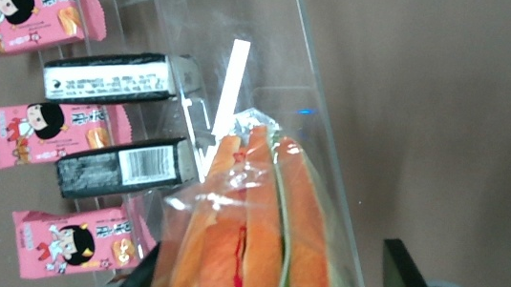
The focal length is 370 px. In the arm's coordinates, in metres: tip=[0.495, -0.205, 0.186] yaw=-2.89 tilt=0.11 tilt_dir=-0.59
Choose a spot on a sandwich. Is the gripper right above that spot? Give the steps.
Sandwich: at (250, 256)
Going straight down, the gripper lands at: (284, 245)
Gap right in the picture ≈ -0.005 m
Gap up in the picture ≈ 0.012 m, ignoring height (the point only appears below the landing spot because of the viewpoint)
Picture right, in the arm's axes = (cos(yaw), sin(yaw)) = (cos(-2.89), sin(-2.89)) = (-0.969, -0.249)
Picture up, in the arm's axes = (-sin(yaw), cos(yaw)) = (0.249, -0.969)
Move = gap right · picture right + gap up · picture up = -0.005 · (-0.969, -0.249) + 0.012 · (0.249, -0.969) = (0.008, -0.010) m
Target = tip + move = (0.495, -0.205) + (0.008, -0.010) = (0.503, -0.215) m
Length of the move = √(0.008² + (-0.010)²) = 0.013 m
Lined up (within 0.02 m)? 0.013 < 0.02, so yes
